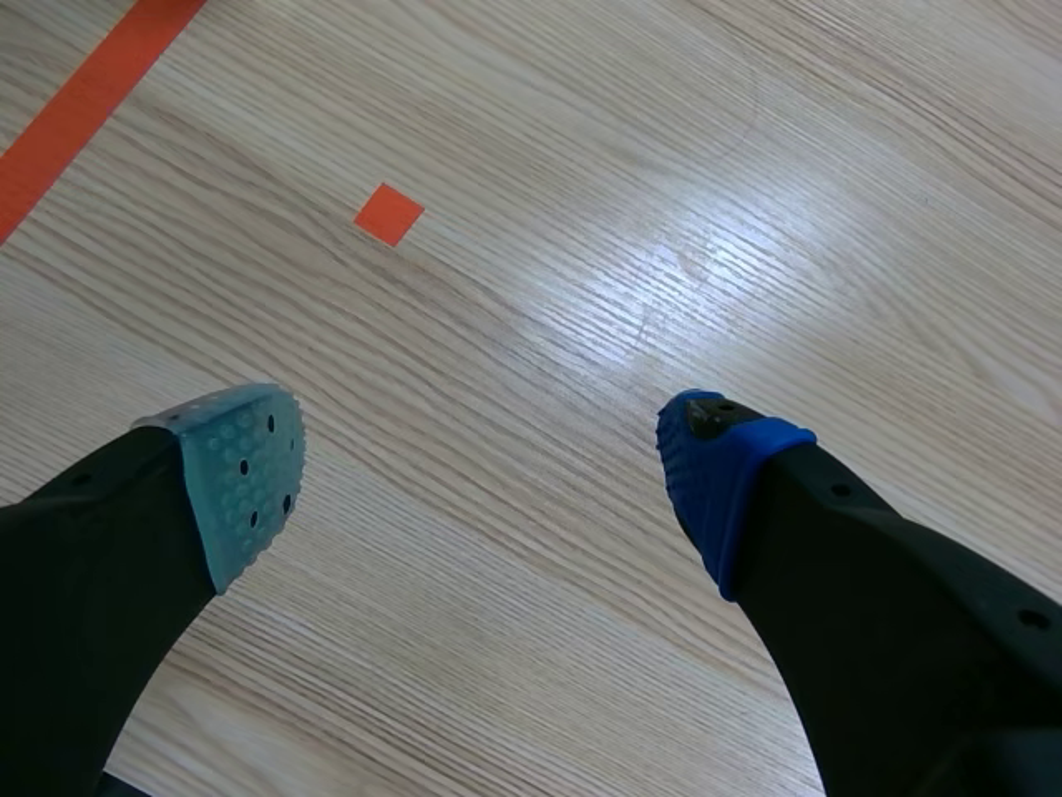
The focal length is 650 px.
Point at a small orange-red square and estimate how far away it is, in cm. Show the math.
Pixel: (389, 215)
Endpoints: (374, 236), (402, 195)
Apparent size = sqrt((402 - 374)^2 + (236 - 195)^2) = 50 px
Physical size ≈ 2.0 cm
Depth = focal length * physical size / apparent size = 650 * 2.0 / 50 = 26.0 cm
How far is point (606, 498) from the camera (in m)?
0.25
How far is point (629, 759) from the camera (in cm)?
23.5
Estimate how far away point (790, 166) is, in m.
0.29
